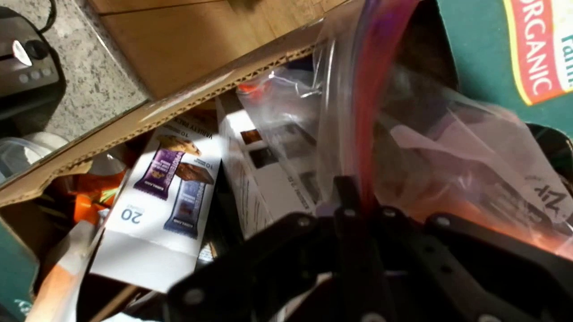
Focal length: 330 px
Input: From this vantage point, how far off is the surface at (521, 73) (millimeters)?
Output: 185
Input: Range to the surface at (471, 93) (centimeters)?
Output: 19.5
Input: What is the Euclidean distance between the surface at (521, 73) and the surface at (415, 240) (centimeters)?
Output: 14.5
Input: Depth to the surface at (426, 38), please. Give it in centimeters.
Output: 19.7
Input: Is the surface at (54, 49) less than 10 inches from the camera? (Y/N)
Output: N
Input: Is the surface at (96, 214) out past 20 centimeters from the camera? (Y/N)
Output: Y
